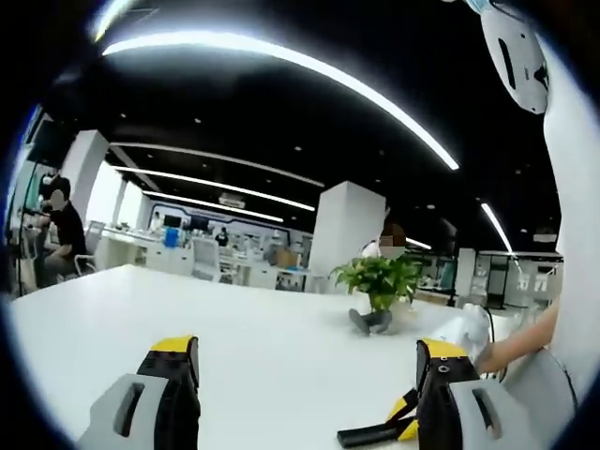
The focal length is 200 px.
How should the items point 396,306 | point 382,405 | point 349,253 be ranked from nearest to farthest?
point 382,405 → point 396,306 → point 349,253

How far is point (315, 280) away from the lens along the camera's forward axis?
3435 mm

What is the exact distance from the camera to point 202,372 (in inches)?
10.03

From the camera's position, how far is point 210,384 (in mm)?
230

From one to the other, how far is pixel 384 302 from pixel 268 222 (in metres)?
4.667

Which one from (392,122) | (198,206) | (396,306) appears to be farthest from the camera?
(198,206)

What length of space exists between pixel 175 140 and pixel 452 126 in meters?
4.026

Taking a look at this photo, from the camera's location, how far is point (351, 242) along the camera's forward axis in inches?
132.77

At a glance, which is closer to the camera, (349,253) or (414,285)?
(414,285)

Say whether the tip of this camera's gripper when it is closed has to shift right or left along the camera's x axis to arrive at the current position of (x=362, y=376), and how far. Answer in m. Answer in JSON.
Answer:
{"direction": "right", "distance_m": 0.113}

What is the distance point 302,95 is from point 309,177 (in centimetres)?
211.0

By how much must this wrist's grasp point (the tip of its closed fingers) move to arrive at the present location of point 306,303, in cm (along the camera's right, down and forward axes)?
(-2.0, 26.5, 87.3)

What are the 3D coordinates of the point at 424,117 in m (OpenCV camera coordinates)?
(1.164, -1.279, 1.481)

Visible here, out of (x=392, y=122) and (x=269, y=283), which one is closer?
(x=392, y=122)

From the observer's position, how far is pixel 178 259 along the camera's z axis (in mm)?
2089

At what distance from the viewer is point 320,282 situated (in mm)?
3344

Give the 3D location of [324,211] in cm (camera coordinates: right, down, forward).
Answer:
(28.5, -61.9, 390.6)

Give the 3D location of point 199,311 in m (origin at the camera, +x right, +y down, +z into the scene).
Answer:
(-0.360, 0.224, 0.541)

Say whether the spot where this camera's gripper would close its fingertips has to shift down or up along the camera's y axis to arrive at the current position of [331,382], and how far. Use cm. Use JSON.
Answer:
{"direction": "down", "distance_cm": 22.1}

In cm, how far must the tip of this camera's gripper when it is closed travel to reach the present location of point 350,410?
25.0

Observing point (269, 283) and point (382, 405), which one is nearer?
point (382, 405)

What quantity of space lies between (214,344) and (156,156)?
456.8 cm

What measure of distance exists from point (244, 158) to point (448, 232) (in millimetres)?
3371

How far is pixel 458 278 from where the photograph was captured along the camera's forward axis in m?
4.194

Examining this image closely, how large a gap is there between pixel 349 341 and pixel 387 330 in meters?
0.225

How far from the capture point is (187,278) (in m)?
0.945

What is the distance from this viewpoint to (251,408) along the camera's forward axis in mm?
205
